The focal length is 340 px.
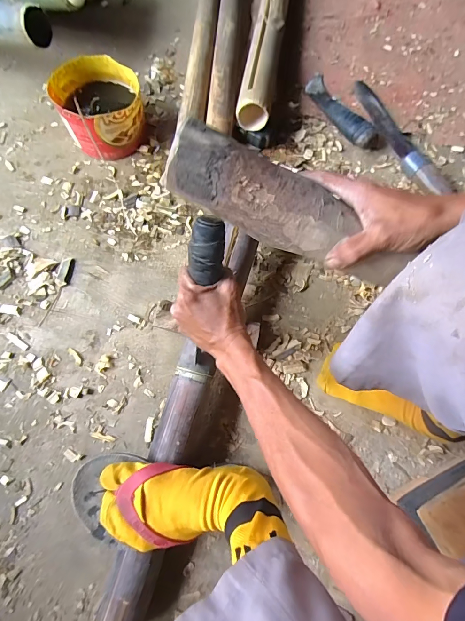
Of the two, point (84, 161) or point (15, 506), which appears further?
point (84, 161)

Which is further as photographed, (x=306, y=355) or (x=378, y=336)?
(x=306, y=355)

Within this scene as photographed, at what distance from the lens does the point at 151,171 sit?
0.64 m

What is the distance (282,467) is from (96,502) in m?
0.26

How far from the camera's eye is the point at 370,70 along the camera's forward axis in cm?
68.6

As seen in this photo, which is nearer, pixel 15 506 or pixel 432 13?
pixel 15 506

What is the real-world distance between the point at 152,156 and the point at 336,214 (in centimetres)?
47.0

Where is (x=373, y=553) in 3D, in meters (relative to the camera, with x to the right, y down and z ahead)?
(0.084, 0.145, 0.207)

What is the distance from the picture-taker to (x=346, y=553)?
0.703 feet

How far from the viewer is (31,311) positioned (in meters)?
0.55

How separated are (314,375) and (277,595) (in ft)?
1.02

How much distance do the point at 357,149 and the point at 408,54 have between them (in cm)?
26.1

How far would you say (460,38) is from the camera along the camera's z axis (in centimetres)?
69.7

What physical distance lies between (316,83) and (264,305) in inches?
18.73

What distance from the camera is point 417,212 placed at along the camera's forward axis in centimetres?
28.2

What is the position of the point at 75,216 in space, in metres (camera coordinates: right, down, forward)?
(-0.277, -0.166, 0.604)

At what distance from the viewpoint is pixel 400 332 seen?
0.26 metres

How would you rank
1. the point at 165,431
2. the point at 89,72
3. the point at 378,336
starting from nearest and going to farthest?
the point at 378,336
the point at 165,431
the point at 89,72

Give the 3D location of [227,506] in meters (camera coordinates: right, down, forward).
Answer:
(-0.006, 0.213, 0.376)

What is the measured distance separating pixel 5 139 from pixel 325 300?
0.68 m

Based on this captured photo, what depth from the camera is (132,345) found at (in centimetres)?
54.4

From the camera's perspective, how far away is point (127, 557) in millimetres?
408

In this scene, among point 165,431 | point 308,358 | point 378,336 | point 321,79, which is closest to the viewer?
point 378,336
